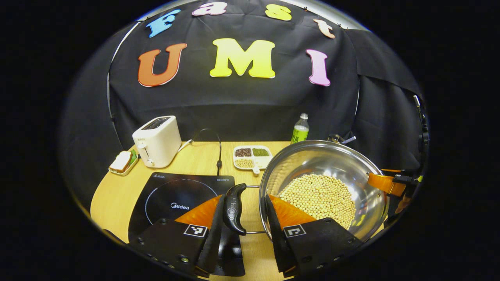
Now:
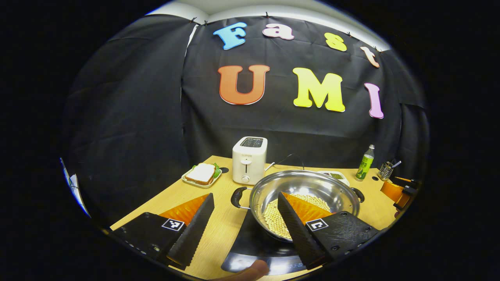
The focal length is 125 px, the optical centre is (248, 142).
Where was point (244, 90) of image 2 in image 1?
[159, 71]
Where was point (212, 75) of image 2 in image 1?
[134, 64]
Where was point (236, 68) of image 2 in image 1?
[154, 51]
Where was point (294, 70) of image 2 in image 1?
[214, 41]
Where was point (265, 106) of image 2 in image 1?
[182, 83]
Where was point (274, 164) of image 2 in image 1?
[191, 142]
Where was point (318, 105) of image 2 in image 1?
[240, 73]
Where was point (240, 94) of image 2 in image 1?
[155, 76]
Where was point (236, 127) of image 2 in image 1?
[155, 109]
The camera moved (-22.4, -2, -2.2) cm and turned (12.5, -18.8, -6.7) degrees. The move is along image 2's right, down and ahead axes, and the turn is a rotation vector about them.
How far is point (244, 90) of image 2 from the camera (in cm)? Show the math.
Match in image 1: (159, 71)
Lens distortion: too large to triangulate
Depth ≈ 65.7 cm
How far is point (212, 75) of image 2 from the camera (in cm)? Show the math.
Match in image 1: (134, 64)
Lens distortion: too large to triangulate
Depth ≈ 63.8 cm
